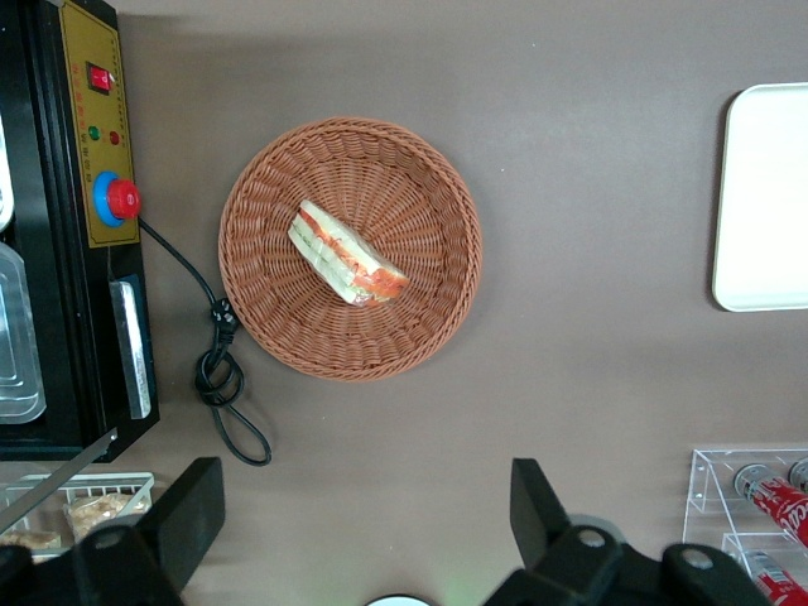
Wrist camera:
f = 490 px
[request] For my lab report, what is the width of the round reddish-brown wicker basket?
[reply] 11.4 inches.
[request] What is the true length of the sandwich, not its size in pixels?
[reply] 5.6 inches.
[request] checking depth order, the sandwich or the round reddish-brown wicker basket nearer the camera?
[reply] The sandwich.
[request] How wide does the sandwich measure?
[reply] 2.2 inches.
